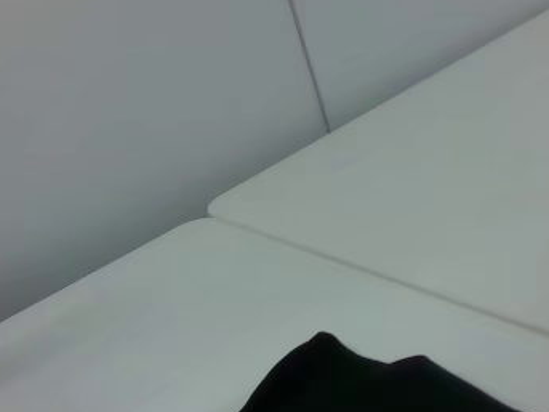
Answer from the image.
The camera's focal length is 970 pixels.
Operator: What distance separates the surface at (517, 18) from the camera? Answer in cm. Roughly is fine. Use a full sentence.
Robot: In this image, the depth of the surface at (517, 18) is roughly 111 centimeters.
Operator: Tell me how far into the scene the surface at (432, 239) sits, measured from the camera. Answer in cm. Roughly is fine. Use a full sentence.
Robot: In this image, the depth of the surface at (432, 239) is roughly 71 centimeters.
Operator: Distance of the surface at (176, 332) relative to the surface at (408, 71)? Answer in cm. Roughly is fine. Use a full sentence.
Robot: Measured point to point, the surface at (408, 71) and the surface at (176, 332) are 48 centimeters apart.
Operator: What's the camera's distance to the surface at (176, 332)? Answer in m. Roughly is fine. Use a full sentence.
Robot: From where the picture was taken, the surface at (176, 332) is about 0.71 meters away.
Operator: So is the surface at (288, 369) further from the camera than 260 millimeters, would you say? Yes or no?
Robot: yes
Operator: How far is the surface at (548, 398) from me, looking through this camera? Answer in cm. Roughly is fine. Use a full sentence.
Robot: The depth of the surface at (548, 398) is 51 centimeters.
